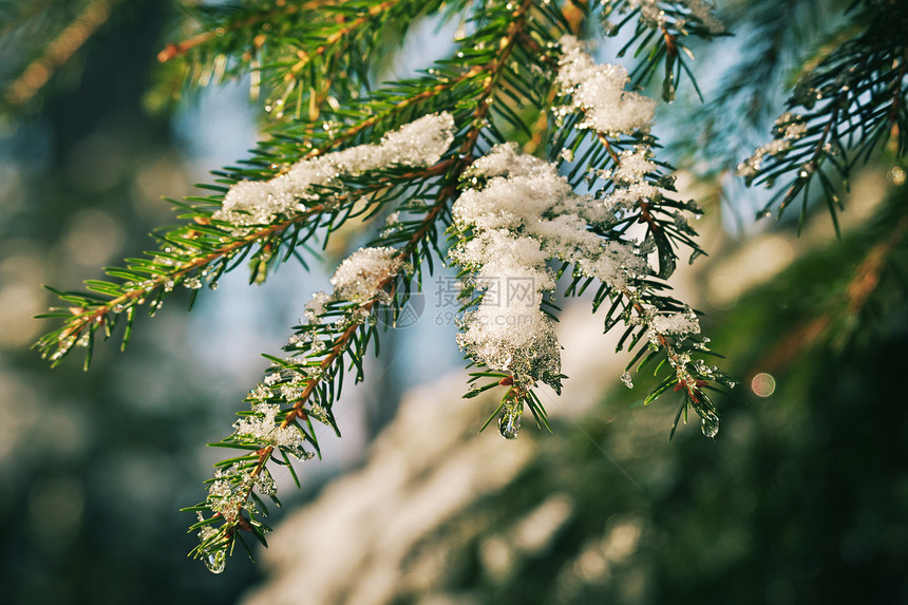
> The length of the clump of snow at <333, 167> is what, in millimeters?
approx. 77 mm
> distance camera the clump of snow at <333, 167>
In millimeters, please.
approx. 177 mm
